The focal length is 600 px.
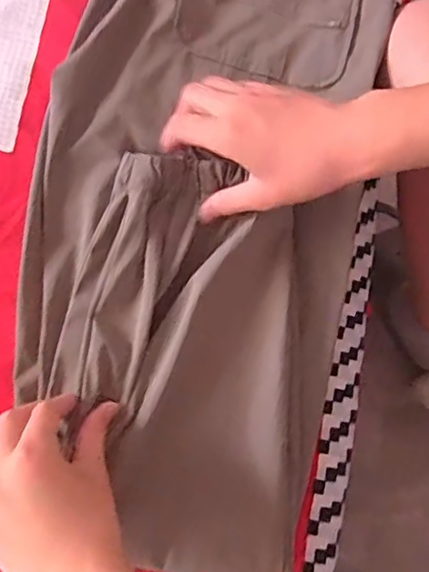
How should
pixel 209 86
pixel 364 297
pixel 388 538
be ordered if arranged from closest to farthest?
1. pixel 209 86
2. pixel 364 297
3. pixel 388 538

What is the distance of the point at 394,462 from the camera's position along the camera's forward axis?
89.3 centimetres

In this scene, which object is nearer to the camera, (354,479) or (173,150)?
(173,150)

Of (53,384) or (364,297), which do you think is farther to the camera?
(364,297)

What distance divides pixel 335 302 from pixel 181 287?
0.136 metres

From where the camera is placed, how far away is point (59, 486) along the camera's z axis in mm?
371

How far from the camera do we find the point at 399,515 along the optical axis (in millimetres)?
887

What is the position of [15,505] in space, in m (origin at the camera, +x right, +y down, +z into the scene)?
(-0.113, 0.125, 0.364)

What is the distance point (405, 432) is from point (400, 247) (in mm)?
282

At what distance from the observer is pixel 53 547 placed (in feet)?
1.149

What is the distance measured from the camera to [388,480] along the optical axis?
0.891 metres

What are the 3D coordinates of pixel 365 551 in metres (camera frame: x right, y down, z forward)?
(0.219, 0.378, 0.885)

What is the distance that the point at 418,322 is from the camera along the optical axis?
79.5 cm

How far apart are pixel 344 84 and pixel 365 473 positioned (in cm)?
60.9

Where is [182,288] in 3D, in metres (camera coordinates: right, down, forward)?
(-0.024, 0.000, 0.473)

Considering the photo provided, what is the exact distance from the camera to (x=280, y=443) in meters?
0.476

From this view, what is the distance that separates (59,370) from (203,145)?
0.663 ft

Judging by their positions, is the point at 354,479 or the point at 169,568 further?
the point at 354,479

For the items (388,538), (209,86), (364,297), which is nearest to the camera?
(209,86)

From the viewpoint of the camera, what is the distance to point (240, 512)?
0.486 metres

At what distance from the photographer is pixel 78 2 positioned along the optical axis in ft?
1.693

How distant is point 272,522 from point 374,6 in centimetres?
42.9

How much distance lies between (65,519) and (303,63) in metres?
0.389
